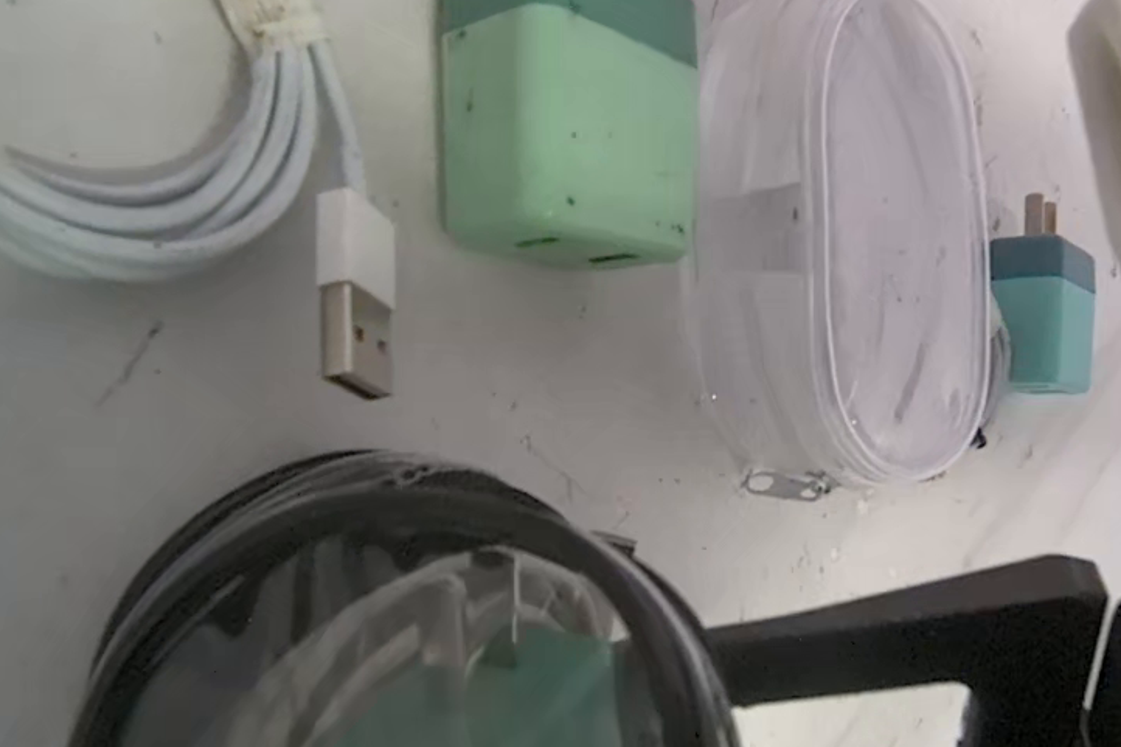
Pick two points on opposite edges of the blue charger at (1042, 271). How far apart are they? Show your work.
Physical span ≈ 6.6 cm
Edge pixels: (1039, 196), (1047, 394)
Apparent span = sqrt((1047 - 1039)^2 + (394 - 196)^2) = 198 px
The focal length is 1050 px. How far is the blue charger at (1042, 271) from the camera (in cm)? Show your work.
Depth = focal length * physical span / apparent span = 1050 * 6.6 / 198 = 35.0 cm
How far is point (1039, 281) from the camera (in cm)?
33.8
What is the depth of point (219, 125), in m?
0.146
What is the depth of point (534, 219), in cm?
16.2
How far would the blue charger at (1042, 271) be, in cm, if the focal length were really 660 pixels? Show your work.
Depth = focal length * physical span / apparent span = 660 * 6.6 / 198 = 22.0 cm
